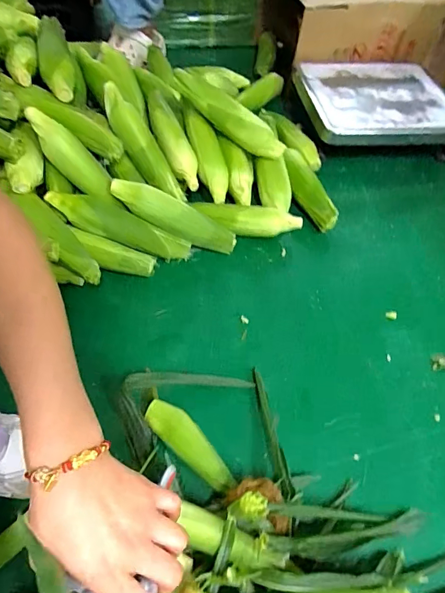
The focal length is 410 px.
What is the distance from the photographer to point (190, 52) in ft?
4.149

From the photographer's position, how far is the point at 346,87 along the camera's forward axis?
3.216ft

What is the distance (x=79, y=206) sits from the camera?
2.200 ft

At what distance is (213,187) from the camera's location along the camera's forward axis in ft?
2.565

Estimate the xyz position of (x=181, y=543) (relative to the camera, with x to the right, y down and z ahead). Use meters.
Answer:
(-0.032, 0.191, 0.303)

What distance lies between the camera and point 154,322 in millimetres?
653

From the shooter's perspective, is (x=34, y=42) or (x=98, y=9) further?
(x=98, y=9)

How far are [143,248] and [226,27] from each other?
854 millimetres

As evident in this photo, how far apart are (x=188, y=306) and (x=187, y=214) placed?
162 millimetres

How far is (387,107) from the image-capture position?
95.0 centimetres

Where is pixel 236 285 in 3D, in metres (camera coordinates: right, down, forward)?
(0.023, -0.018, 0.721)

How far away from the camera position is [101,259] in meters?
0.683

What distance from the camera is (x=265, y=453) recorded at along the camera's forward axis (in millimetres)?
543

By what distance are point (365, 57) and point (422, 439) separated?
95.7cm

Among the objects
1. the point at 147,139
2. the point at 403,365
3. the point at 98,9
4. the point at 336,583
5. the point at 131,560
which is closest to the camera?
the point at 131,560

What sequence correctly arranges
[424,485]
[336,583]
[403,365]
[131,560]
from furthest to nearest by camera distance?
1. [403,365]
2. [424,485]
3. [336,583]
4. [131,560]

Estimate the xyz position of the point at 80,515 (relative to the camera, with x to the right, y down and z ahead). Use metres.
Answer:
(-0.096, 0.147, 0.261)

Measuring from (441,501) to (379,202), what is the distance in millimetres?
586

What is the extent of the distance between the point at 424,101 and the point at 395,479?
866mm

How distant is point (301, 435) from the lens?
0.577 meters

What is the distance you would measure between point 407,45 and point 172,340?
0.982 meters

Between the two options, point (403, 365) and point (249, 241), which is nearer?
point (403, 365)

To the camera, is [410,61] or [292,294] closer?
[292,294]
